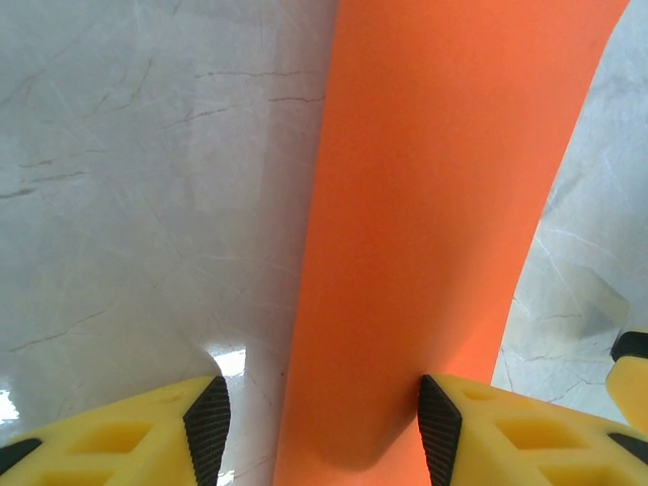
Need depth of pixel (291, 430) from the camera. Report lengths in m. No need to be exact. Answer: Approximately 0.10 metres
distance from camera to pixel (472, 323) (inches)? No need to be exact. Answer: Approximately 5 inches
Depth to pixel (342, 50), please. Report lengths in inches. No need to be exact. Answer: Approximately 3 inches
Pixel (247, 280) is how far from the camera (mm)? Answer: Approximately 88 millimetres
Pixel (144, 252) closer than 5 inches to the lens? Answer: Yes
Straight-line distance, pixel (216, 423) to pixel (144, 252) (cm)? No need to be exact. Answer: Approximately 4 centimetres
